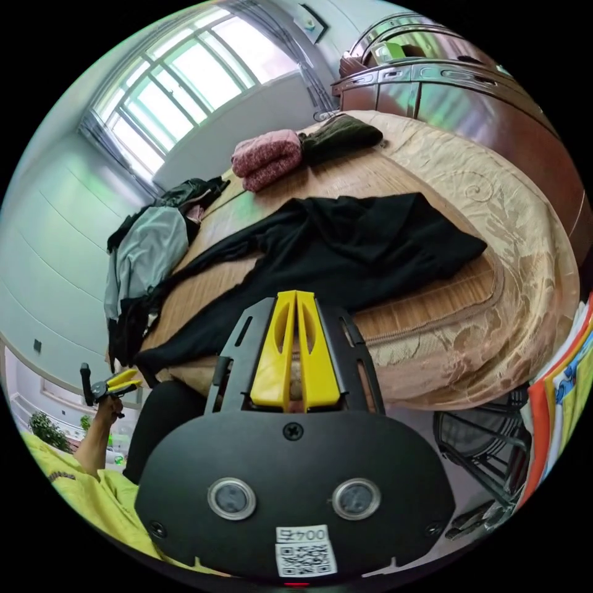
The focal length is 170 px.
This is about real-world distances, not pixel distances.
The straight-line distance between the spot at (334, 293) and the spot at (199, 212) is 96 cm.
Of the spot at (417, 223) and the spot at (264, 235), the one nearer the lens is the spot at (417, 223).
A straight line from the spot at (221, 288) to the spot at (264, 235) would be 17 cm long.
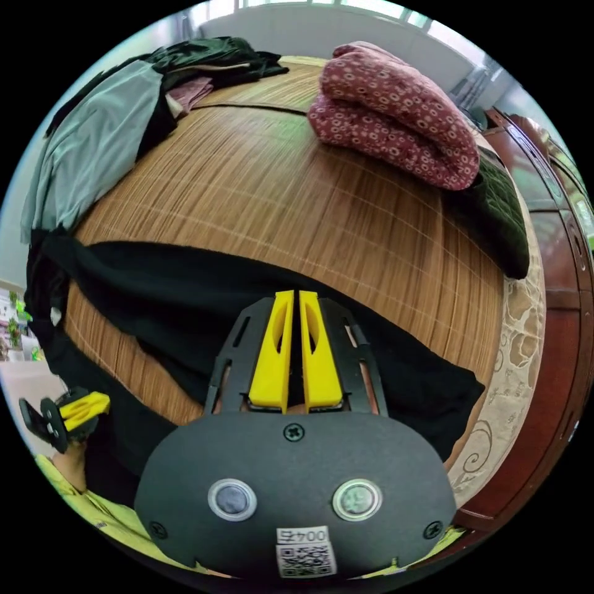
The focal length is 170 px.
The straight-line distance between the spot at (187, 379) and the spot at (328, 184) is 31 cm.
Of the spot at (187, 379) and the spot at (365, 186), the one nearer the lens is the spot at (187, 379).
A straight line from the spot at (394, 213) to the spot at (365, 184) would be 6 cm long.
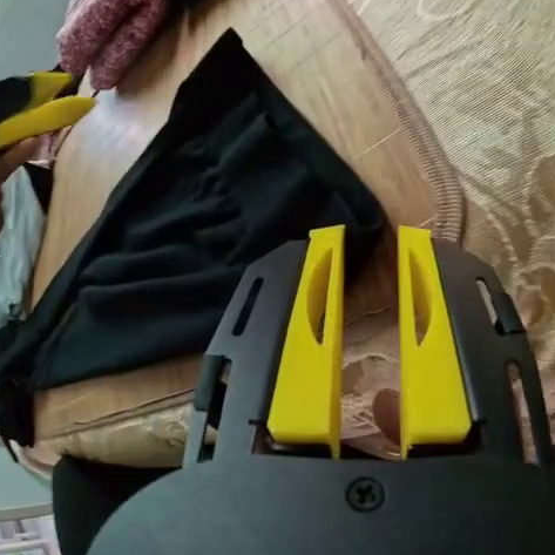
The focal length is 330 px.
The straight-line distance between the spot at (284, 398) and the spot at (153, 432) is 34 cm.
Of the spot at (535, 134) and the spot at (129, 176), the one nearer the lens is the spot at (535, 134).
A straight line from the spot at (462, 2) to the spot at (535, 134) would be 12 cm long.
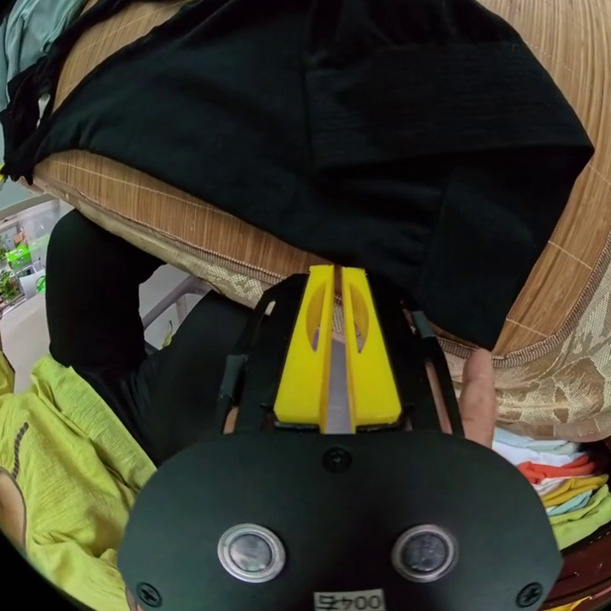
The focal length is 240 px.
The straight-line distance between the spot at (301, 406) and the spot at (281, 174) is 15 cm.
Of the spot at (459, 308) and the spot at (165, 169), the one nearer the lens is the spot at (459, 308).
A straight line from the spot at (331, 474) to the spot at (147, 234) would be 28 cm long.
